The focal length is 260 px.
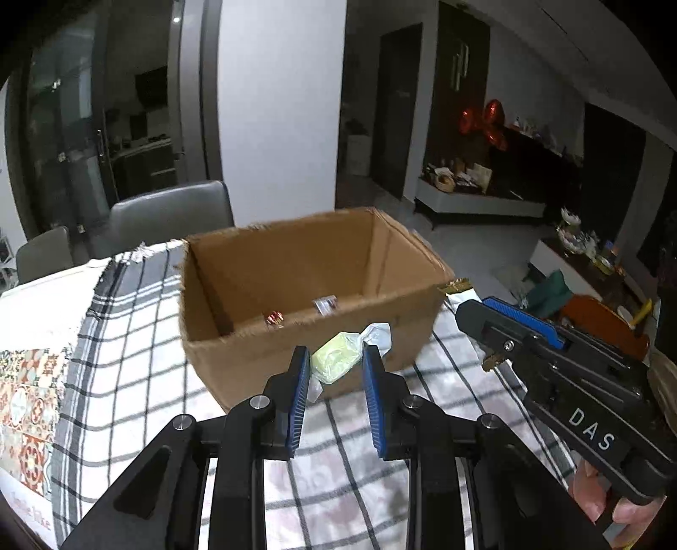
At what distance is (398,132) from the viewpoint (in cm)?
246.8

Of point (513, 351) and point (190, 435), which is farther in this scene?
point (513, 351)

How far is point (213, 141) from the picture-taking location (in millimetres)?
1002

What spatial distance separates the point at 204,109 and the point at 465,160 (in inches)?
92.41

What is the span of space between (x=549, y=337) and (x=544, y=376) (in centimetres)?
6.3

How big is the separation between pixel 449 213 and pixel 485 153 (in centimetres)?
82.0

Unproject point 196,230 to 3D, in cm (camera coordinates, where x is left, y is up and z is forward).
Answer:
(34.5, 14.2, 56.8)

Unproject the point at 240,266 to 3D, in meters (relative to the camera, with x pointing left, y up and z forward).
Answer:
(0.109, 0.025, 0.286)

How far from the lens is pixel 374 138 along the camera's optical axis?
301.4 cm

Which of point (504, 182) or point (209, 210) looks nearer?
point (209, 210)

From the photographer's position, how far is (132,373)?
10.53 inches

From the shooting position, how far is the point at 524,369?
7.6 centimetres

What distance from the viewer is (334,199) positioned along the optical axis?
1.407 meters

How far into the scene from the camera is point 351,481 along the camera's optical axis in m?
0.206

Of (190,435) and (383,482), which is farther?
(383,482)

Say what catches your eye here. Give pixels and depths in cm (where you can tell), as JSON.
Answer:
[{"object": "checked cloth", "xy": [126, 380], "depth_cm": 25.6}, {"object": "open cardboard box", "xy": [237, 360], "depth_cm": 16.9}, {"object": "patterned mat", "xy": [30, 401]}, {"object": "pale yellow candy", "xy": [338, 356], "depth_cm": 12.3}]

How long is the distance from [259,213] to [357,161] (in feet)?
7.895

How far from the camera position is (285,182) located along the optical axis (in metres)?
1.264
